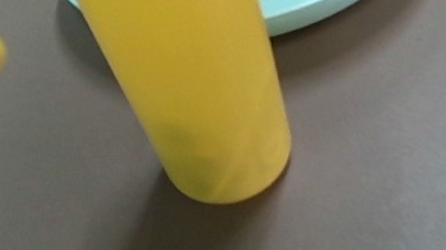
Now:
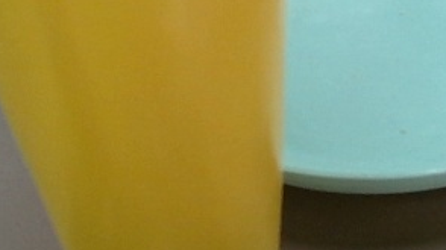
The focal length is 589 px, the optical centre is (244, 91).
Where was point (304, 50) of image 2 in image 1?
out of view
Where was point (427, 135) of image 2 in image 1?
out of view
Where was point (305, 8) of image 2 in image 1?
out of view
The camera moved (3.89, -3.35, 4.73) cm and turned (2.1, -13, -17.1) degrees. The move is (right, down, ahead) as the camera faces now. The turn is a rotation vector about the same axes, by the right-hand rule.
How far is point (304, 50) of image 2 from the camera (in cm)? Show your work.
In image 1: out of view, so can't triangulate
Estimated depth ≈ 25.2 cm
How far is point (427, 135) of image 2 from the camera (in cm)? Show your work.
In image 1: out of view, so can't triangulate
Estimated depth ≈ 20.5 cm
